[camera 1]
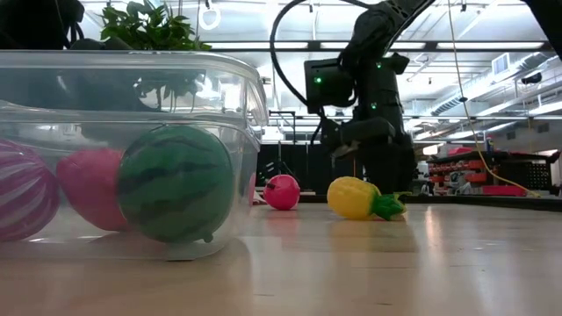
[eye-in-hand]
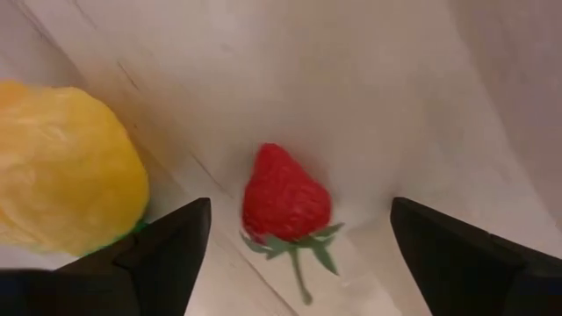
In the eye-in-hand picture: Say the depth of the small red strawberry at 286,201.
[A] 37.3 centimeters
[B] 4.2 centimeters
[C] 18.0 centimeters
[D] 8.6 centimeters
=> D
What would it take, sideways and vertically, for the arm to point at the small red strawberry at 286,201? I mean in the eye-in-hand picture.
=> 0.8 centimeters left, 1.4 centimeters up
